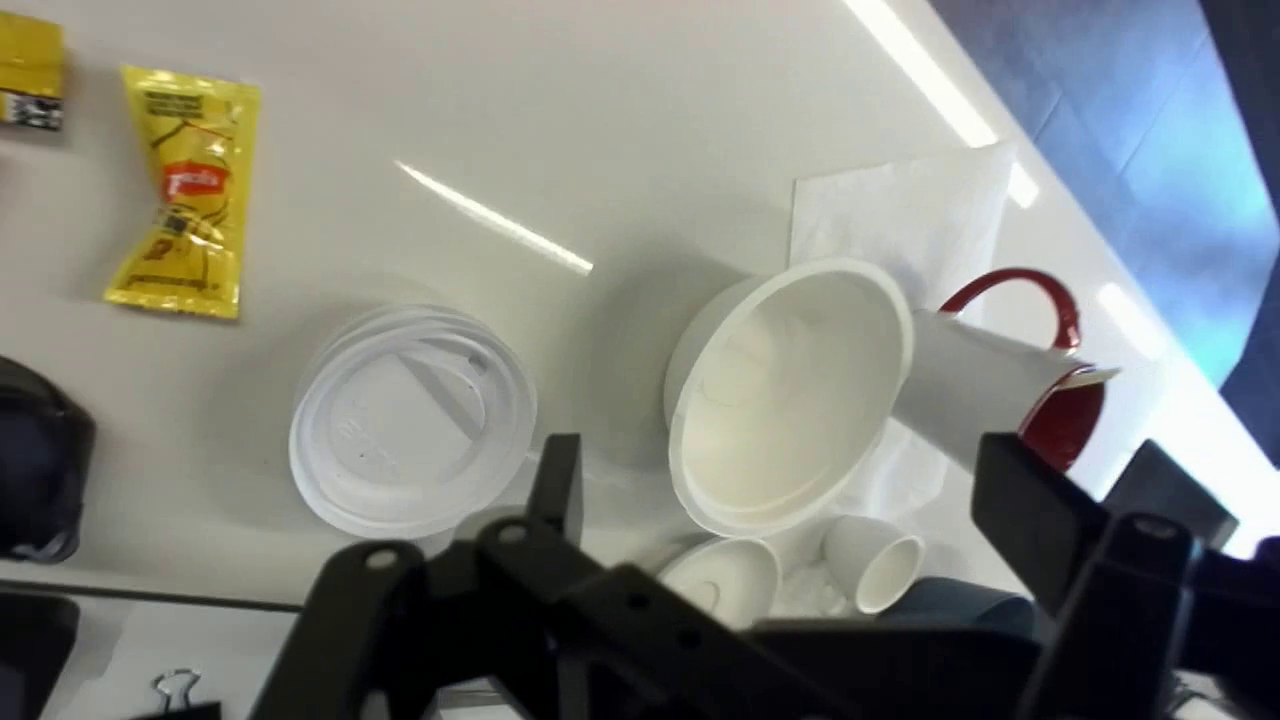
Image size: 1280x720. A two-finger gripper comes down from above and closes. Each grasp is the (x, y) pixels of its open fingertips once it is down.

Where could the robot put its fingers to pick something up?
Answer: [[98, 176], [283, 208]]

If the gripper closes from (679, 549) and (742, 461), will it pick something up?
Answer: Yes

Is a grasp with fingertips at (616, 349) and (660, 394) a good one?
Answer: No

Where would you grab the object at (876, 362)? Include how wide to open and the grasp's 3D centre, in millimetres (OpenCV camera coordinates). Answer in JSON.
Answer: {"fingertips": [[642, 521], [741, 462]], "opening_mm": 69, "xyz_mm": [28, 72, 415]}

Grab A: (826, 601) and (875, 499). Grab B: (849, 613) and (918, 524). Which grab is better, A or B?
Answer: A

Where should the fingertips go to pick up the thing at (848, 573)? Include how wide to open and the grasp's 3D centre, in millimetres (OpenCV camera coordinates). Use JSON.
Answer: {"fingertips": [[825, 598], [898, 505]], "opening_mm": 85, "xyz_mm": [158, 136, 530]}

